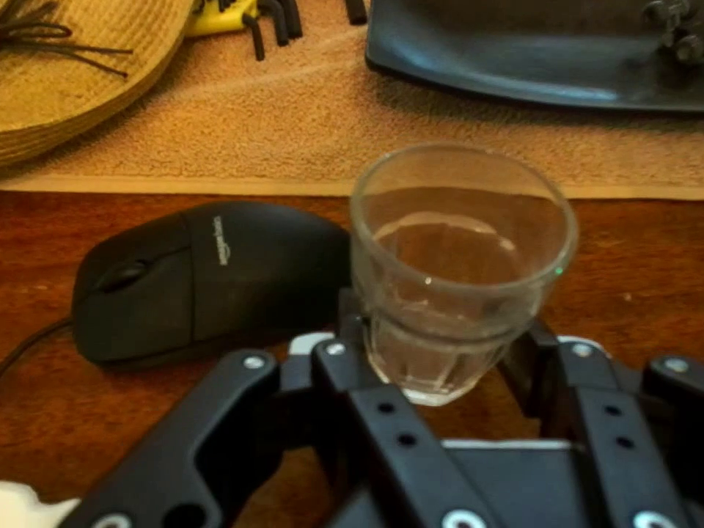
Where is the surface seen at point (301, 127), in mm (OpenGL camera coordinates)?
(-25, 66, -260)

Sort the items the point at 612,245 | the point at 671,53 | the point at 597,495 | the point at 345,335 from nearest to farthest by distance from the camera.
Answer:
the point at 597,495 < the point at 345,335 < the point at 612,245 < the point at 671,53

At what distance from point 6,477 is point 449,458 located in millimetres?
156

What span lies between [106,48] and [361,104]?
12.7 centimetres

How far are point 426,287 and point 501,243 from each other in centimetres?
4.2

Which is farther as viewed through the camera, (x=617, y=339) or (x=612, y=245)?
(x=612, y=245)

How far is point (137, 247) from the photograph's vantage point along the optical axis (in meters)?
0.19

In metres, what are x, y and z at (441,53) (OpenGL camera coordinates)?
(0.042, 0.100, -0.260)

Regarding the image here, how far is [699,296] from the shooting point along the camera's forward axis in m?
0.21

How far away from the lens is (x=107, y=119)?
10.19 inches

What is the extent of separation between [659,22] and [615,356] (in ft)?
0.60

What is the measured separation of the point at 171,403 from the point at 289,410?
0.08 meters

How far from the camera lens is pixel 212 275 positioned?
17.7 centimetres

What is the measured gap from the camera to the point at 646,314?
0.668 ft

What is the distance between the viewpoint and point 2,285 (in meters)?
0.21

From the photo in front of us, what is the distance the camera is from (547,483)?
0.292ft

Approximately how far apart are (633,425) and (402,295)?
51 mm

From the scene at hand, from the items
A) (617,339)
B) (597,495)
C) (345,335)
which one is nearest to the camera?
(597,495)

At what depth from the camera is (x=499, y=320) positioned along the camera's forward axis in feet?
0.41

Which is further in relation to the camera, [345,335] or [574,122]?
[574,122]

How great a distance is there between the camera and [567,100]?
24.3 cm

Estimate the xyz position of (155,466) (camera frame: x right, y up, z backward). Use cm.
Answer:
(-3.2, -3.3, -8.6)

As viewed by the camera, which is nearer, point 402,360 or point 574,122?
point 402,360
